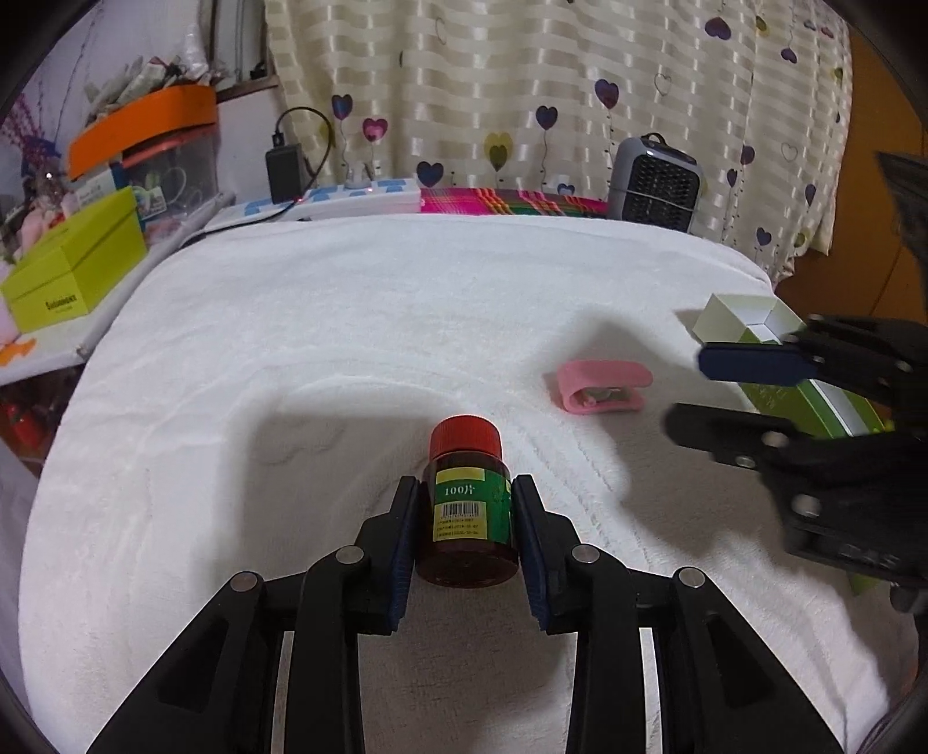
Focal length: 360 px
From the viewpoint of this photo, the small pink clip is 15.8 cm away.
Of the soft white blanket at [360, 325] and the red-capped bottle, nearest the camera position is the red-capped bottle.
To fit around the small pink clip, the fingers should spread 2.6 cm.
